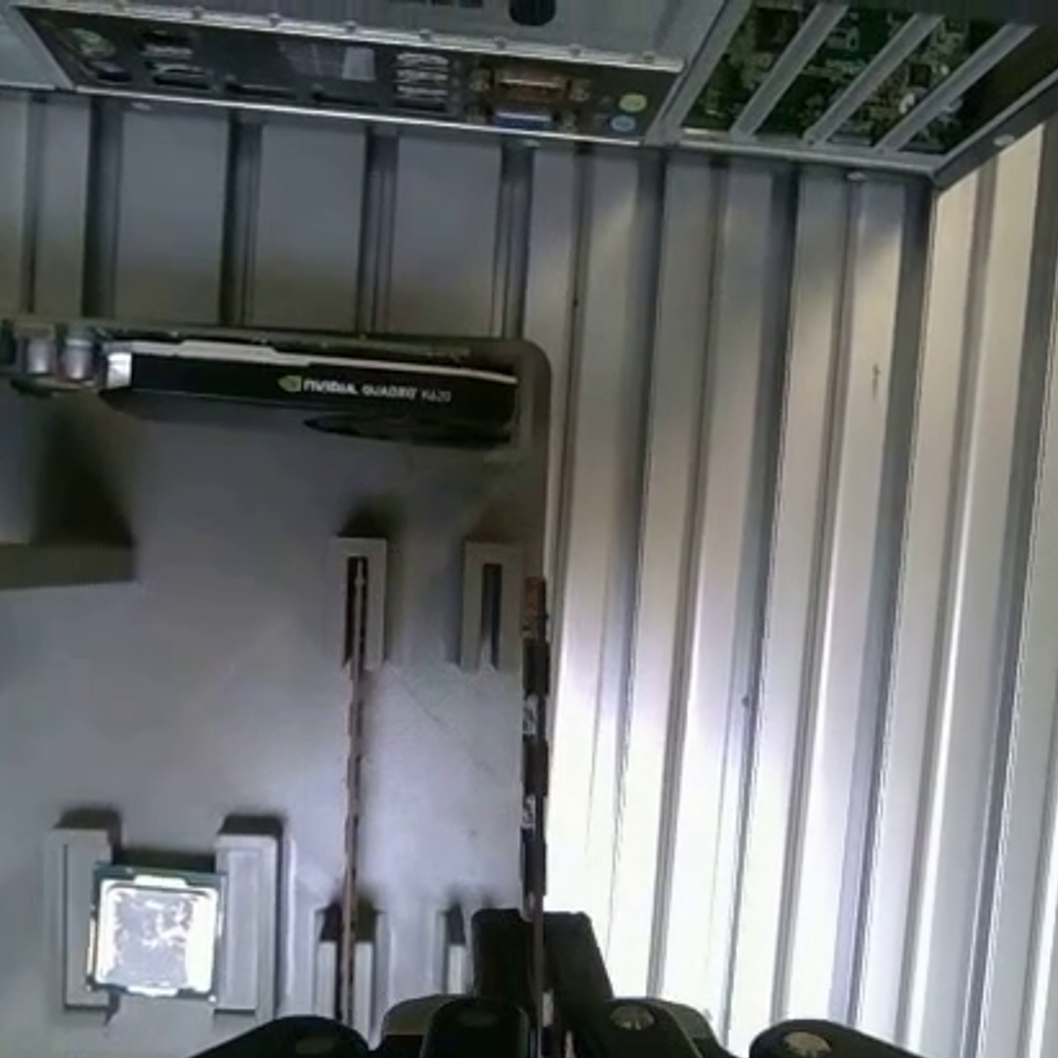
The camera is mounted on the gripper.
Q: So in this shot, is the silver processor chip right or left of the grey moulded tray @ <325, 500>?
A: Left.
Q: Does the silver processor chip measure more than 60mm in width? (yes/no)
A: No.
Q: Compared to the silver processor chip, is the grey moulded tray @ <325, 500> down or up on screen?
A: Up.
